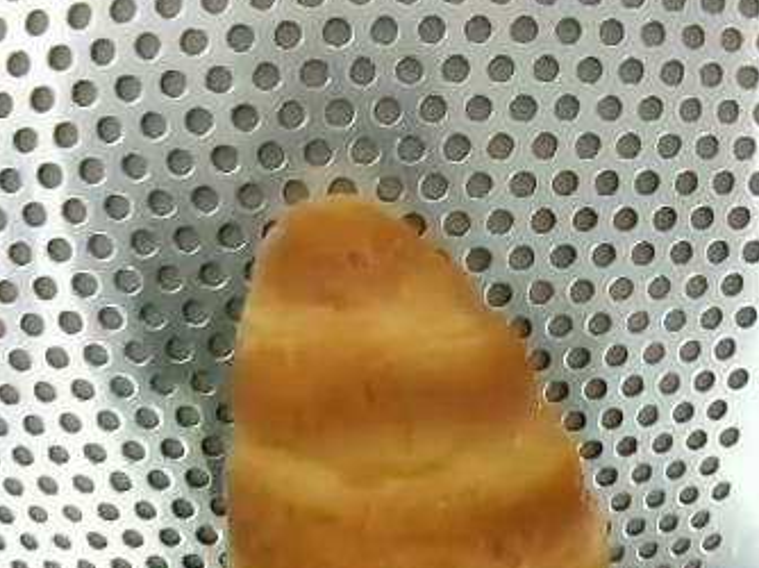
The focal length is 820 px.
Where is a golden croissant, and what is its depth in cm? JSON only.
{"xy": [407, 507], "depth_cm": 12.0}
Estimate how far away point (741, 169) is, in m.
0.15
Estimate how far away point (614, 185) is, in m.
0.15
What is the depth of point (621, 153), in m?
0.15
